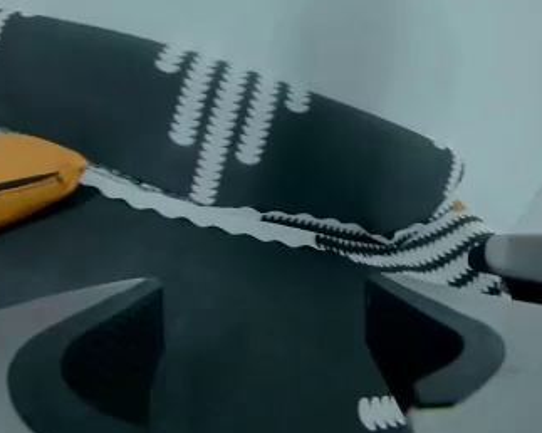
camera-to-spot at pixel (192, 153) distance ... 48 centimeters.
camera depth of the spot at pixel (212, 219) ... 51 centimeters.
the spot at pixel (190, 88) distance from lens ... 42 centimeters.
the spot at pixel (78, 151) depth value ... 46 centimeters.
Euclidean the spot at pixel (47, 225)–the spot at pixel (190, 88) ... 35 centimeters.
distance from the spot at pixel (192, 153) to the spot at pixel (470, 116) ... 71 centimeters.
